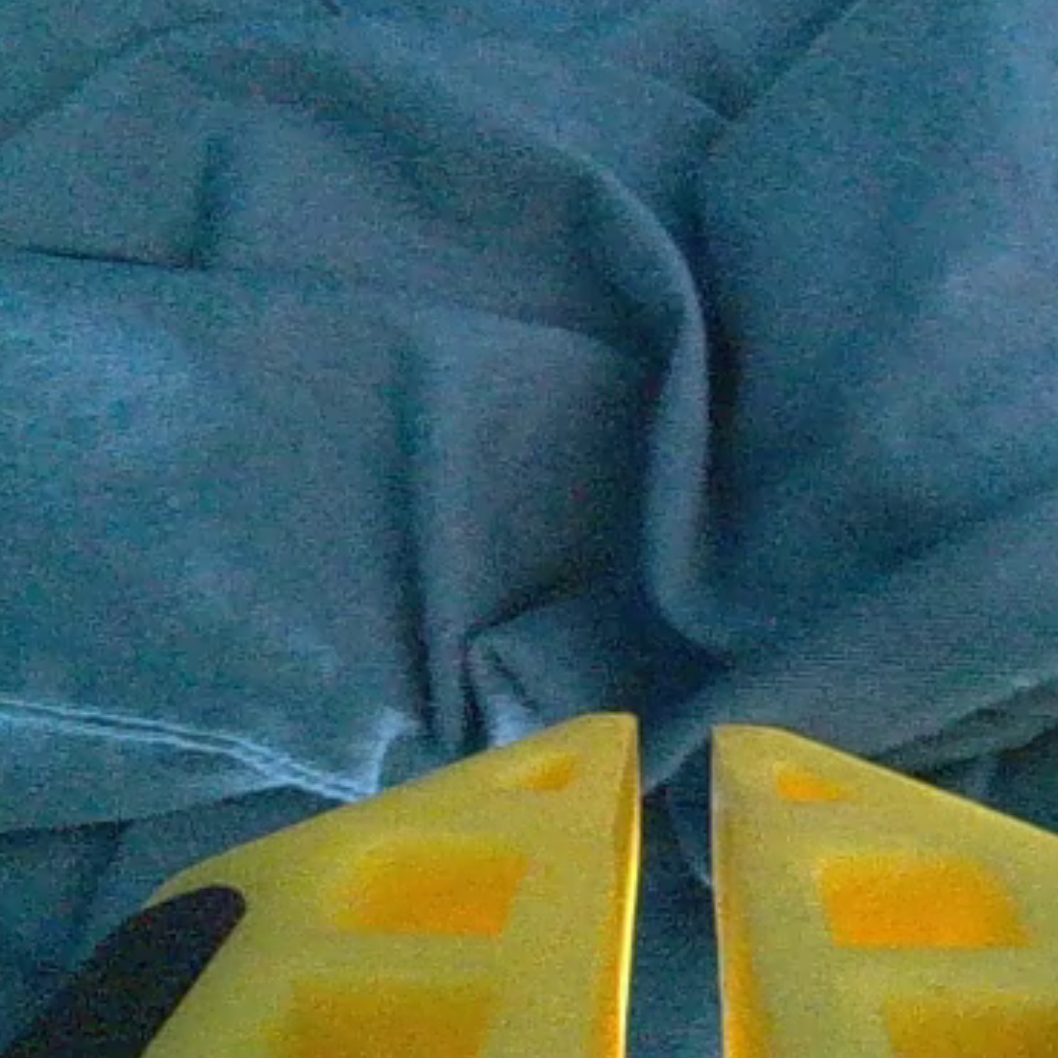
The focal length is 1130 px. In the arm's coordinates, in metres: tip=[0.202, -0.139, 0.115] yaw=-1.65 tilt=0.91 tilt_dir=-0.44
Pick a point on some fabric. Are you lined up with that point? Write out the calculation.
Fabric: at (356, 330)
Going straight down, the gripper lands at: (457, 783)
Offset right in the image ≈ -0.020 m
Offset up in the image ≈ 0.065 m
Image right, in the arm's axes = (cos(yaw), sin(yaw)) = (cos(-1.65), sin(-1.65)) = (-0.079, -0.997)
Image up, in the arm's axes = (-sin(yaw), cos(yaw)) = (0.997, -0.079)
Move = offset right · image right + offset up · image up = -0.020 · (-0.079, -0.997) + 0.065 · (0.997, -0.079) = (0.066, 0.015) m
Goal = tip + move = (0.202, -0.139) + (0.066, 0.015) = (0.268, -0.124) m
Distance to move = √(0.066² + 0.015²) = 0.068 m
Lined up (within 0.02 m)? 0.068 ≥ 0.02, so no
